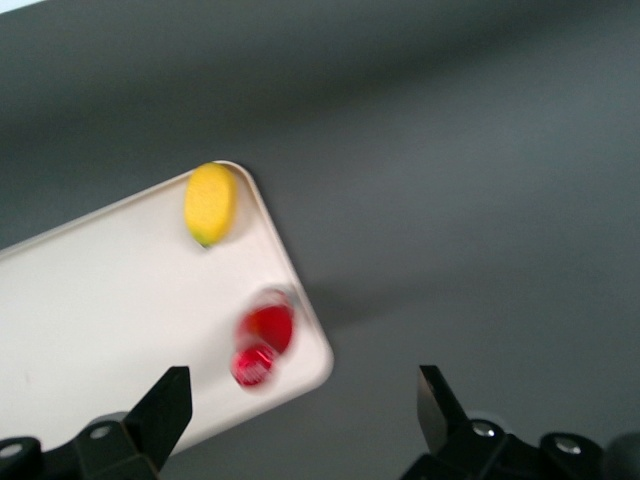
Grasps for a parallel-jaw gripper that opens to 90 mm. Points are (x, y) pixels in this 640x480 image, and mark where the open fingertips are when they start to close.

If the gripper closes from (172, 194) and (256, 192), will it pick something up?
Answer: Yes

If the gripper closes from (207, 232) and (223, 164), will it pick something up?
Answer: No

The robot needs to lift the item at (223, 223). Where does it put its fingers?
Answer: [[180, 205], [248, 206]]

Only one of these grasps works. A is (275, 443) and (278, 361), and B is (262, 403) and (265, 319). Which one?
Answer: B

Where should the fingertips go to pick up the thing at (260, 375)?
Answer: [[238, 323], [286, 389]]

